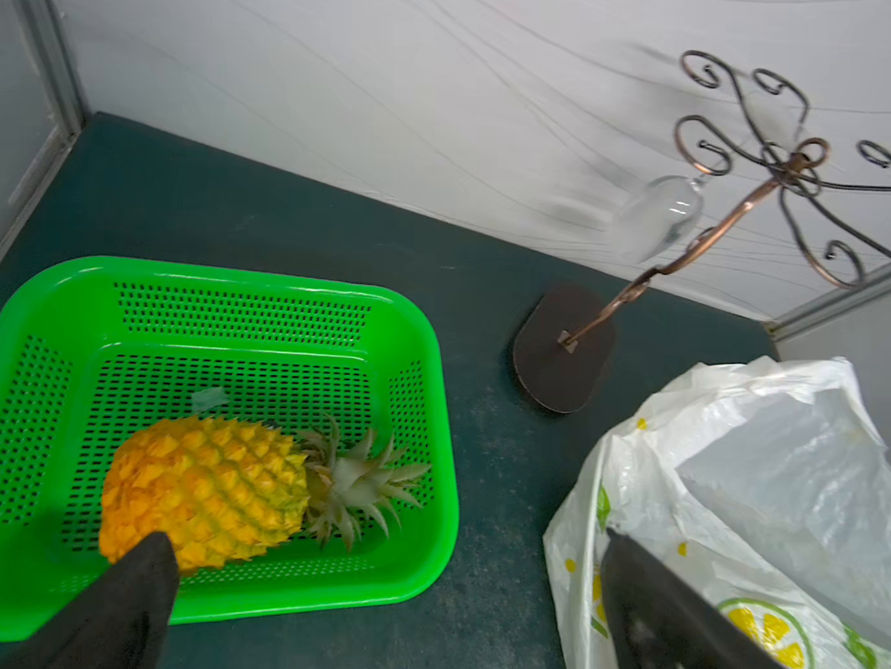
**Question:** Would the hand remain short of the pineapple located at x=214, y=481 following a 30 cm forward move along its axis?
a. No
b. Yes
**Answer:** a

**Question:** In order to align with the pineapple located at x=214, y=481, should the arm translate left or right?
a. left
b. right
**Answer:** a

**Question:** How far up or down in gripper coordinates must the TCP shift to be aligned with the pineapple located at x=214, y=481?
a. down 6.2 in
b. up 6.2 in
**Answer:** a

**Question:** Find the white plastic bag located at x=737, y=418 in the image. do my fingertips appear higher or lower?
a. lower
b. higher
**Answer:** a

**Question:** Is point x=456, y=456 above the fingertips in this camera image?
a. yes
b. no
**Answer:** a

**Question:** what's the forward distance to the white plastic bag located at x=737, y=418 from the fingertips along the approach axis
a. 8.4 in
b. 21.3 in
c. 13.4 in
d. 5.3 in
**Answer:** a

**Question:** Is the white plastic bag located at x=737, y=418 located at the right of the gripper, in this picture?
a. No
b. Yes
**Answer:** b

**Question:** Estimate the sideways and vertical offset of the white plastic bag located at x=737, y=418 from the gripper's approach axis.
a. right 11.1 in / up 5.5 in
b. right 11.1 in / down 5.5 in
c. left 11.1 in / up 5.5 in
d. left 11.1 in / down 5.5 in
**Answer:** b

